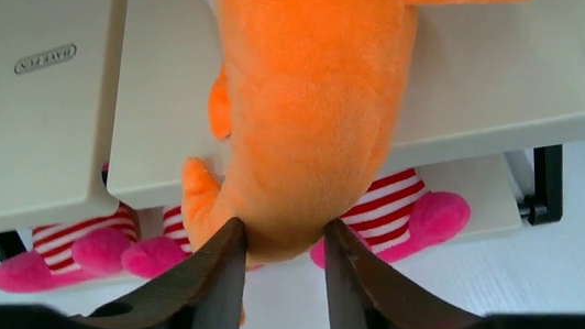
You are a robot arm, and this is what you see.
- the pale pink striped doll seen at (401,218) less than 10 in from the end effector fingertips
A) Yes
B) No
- A
